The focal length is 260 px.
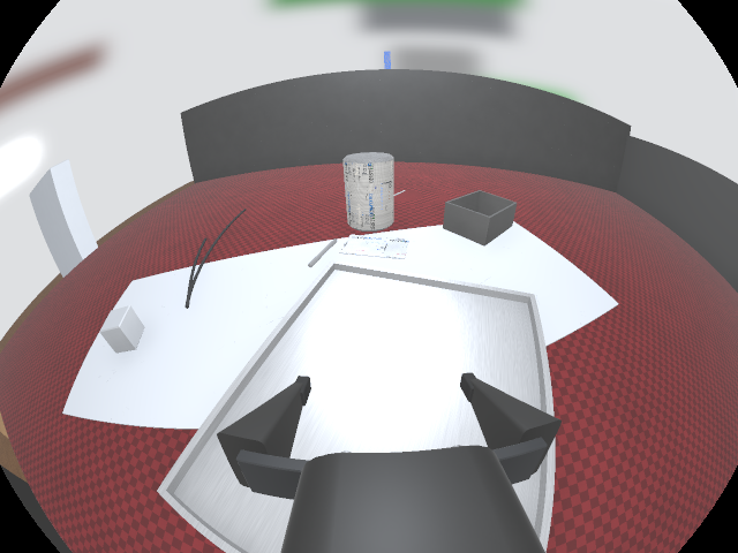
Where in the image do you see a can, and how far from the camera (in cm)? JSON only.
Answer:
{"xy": [369, 190], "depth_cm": 34.2}

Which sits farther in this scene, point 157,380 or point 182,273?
point 182,273

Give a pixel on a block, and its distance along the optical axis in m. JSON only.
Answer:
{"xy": [122, 330], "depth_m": 0.177}

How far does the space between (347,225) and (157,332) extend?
0.314 metres

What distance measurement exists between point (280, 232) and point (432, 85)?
2.346 feet

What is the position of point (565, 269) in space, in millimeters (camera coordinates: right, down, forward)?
(272, -10, 285)

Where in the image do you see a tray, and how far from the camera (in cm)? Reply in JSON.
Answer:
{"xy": [370, 389], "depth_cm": 17.1}

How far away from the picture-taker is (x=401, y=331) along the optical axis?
216mm

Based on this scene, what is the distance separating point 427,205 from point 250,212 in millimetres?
361

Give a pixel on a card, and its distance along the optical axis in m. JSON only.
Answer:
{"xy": [375, 247], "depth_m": 0.341}

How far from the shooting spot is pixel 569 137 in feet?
2.242

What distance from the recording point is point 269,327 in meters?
0.227

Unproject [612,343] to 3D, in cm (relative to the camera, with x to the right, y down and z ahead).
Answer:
(25.4, 7.0, 17.7)

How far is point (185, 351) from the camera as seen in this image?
19.8cm

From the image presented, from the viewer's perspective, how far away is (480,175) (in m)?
0.698

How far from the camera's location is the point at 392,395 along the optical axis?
0.166m

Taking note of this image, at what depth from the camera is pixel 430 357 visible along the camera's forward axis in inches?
7.54

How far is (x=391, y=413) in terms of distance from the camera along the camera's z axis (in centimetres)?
15.5

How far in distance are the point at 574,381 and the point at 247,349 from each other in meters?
0.287

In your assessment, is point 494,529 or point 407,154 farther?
point 407,154

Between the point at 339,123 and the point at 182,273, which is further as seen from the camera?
the point at 339,123
